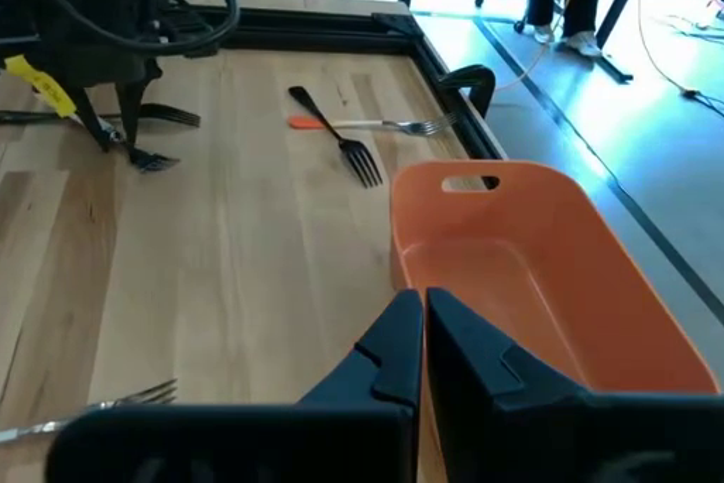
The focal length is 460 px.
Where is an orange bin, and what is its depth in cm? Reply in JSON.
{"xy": [514, 243], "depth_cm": 38.4}
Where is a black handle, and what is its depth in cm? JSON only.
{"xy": [297, 92], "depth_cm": 50.4}
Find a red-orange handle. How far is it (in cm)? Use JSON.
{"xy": [301, 122], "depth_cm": 47.0}
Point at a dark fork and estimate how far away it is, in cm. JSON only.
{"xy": [353, 150], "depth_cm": 44.6}
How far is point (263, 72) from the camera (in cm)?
52.8
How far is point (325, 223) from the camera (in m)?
0.380
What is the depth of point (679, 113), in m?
2.650
